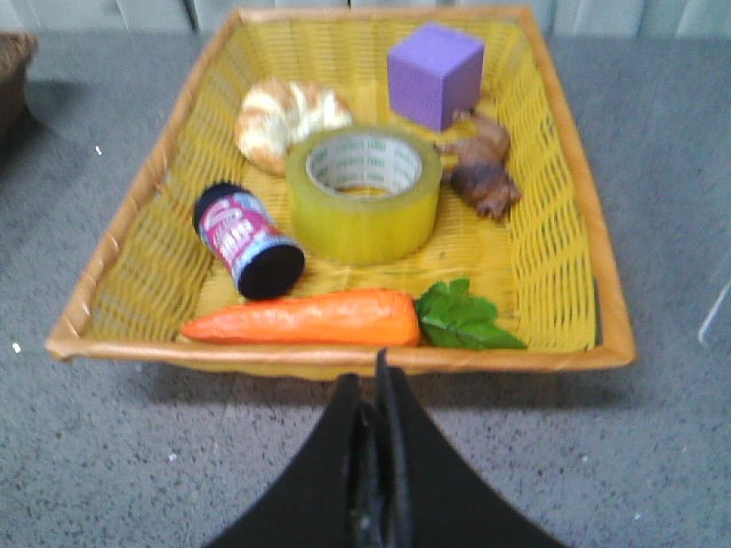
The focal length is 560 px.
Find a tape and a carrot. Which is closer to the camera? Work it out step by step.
Tape: at (363, 182), depth ≈ 44.9 cm
Carrot: at (354, 316), depth ≈ 31.3 cm
Compare the depths: 31.3 < 44.9
Answer: carrot
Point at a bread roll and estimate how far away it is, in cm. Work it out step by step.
Pixel: (282, 111)
Opposite edges: (240, 150), (324, 87)
Apparent size = √((324 - 240)² + (150 - 87)²) = 105 px
Real size ≈ 9.0 cm
Distance from the camera = focal length · real size / apparent size = 560 · 9.0 / 105 = 48.0 cm
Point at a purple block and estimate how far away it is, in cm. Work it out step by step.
Pixel: (435, 65)
Opposite edges: (427, 126), (440, 25)
Apparent size = √((440 - 427)² + (126 - 25)²) = 102 px
Real size ≈ 8.6 cm
Distance from the camera = focal length · real size / apparent size = 560 · 8.6 / 102 = 47.2 cm
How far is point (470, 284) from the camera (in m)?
0.38
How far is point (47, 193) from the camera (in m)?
0.47
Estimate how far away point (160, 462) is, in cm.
30.5
